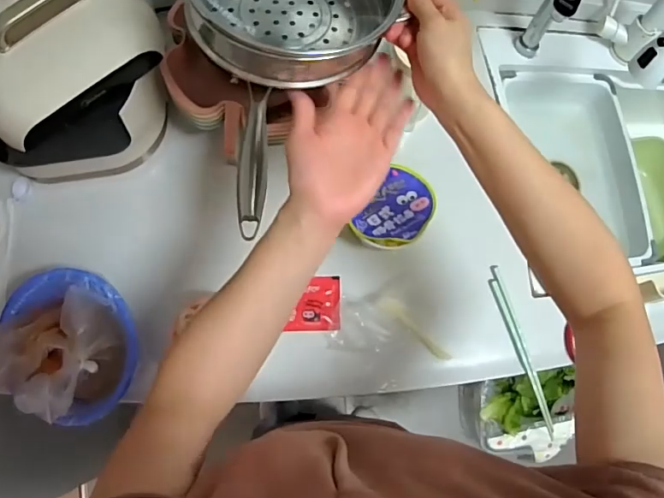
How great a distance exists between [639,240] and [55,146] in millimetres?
867

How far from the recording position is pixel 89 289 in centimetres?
55.6

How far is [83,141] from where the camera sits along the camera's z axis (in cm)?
53.6

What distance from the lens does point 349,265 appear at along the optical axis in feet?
2.191

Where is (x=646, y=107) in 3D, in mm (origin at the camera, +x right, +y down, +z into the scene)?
(829, -341, 1162)

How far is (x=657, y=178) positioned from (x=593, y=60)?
0.309 metres

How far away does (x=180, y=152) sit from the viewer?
26.94 inches

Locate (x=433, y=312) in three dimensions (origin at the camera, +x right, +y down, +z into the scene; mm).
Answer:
(129, 82, 664)

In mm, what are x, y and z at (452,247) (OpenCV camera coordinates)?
(160, 0, 687)

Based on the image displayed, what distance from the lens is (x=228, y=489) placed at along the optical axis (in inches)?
12.29

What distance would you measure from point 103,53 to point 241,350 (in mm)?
329

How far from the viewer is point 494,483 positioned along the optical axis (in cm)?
30.7

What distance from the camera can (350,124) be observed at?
0.437m

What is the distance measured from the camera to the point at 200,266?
66.6 centimetres

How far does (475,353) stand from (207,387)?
0.380 metres

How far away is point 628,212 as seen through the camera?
80.1 centimetres
